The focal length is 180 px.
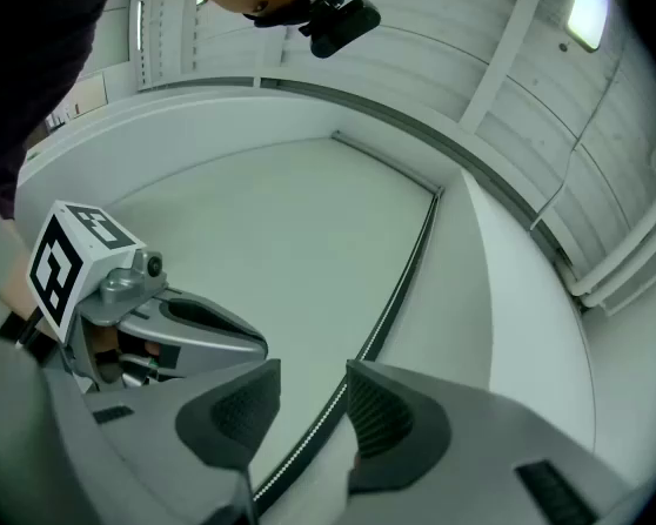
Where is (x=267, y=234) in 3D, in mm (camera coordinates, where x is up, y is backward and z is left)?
(67, -398, 141)

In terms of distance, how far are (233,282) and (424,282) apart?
15.95 inches

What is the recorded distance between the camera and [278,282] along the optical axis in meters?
0.337

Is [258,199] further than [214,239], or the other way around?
[258,199]

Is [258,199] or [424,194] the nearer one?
[258,199]

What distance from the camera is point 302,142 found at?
2.721 feet

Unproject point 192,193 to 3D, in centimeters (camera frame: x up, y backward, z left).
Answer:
(20.2, -40.4, 37.9)

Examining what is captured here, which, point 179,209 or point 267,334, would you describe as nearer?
point 267,334

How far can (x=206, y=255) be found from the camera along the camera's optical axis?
31.8 cm

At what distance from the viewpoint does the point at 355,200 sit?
0.605m

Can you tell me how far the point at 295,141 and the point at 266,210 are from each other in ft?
2.001

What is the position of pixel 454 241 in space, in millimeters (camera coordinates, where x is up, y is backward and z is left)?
(48, -360, -284)

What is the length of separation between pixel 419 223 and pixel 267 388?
28.66 inches

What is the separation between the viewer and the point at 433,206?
82.5cm

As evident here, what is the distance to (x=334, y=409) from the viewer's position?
8.87 inches

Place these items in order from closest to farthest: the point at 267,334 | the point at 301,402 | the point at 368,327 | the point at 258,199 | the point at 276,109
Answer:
the point at 301,402 < the point at 267,334 < the point at 368,327 < the point at 258,199 < the point at 276,109

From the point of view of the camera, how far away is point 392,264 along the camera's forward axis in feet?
1.542

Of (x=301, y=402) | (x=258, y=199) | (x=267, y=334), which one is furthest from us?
(x=258, y=199)

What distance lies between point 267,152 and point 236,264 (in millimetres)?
583

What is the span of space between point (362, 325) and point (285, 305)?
15.7cm

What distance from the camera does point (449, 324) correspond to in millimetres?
193

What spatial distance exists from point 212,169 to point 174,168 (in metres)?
0.125

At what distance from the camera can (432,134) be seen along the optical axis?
0.979m
